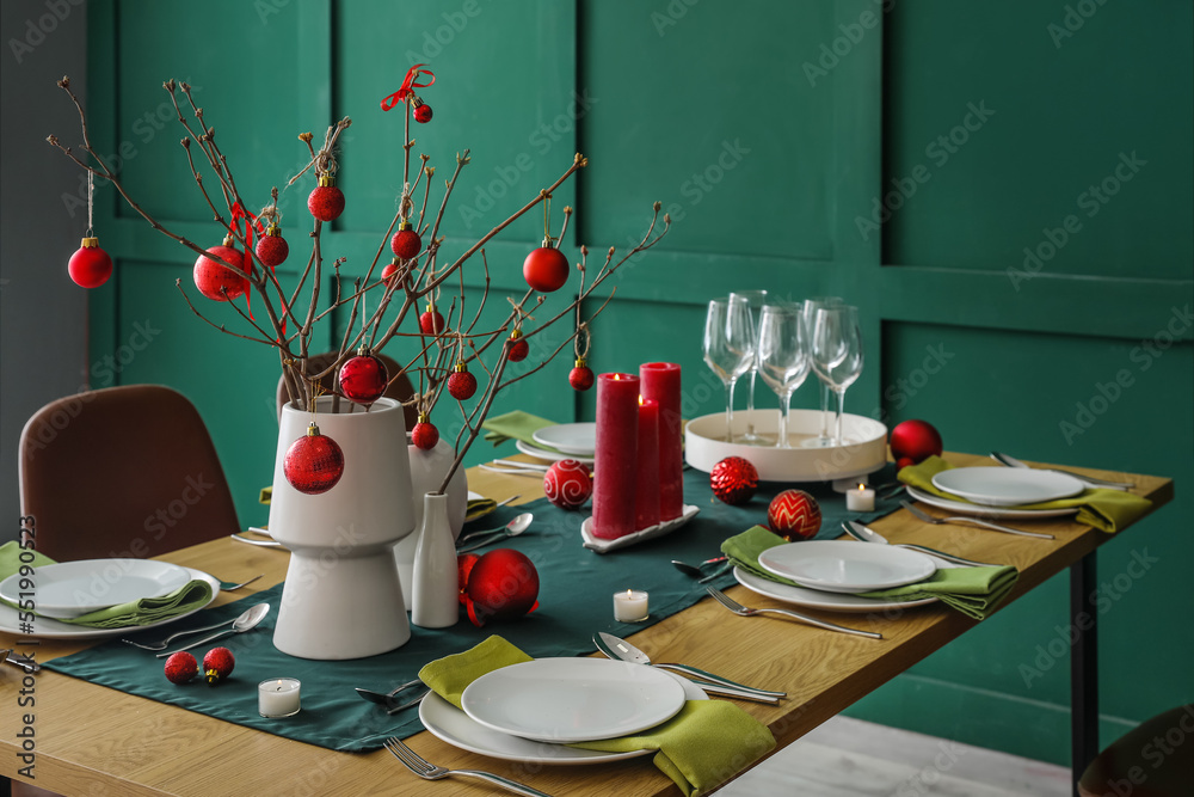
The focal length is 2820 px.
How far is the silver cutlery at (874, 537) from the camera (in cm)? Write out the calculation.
Edges: (843, 520), (988, 566)
True size ~ 18.7 cm
Size in pixels = sqrt((988 - 843)**2 + (566 - 520)**2) = 152 px
Distance = focal length * true size / size in pixels = 2820 * 18.7 / 152 = 346.9 cm
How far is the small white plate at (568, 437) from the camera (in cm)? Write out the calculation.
Edges: (533, 439), (595, 439)
True size ~ 8.8 cm
Size in pixels = 595 - 533 = 62 px
Distance = focal length * true size / size in pixels = 2820 * 8.8 / 62 = 400.3 cm
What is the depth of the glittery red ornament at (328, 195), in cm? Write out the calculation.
Edges: (326, 175), (326, 221)
True size ~ 4.6 cm
Size in pixels = 221 - 175 = 46 px
Distance = focal length * true size / size in pixels = 2820 * 4.6 / 46 = 282.0 cm
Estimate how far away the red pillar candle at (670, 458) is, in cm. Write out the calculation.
Edges: (659, 361), (663, 520)
True size ~ 19.9 cm
Size in pixels = sqrt((663 - 659)**2 + (520 - 361)**2) = 159 px
Distance = focal length * true size / size in pixels = 2820 * 19.9 / 159 = 352.9 cm
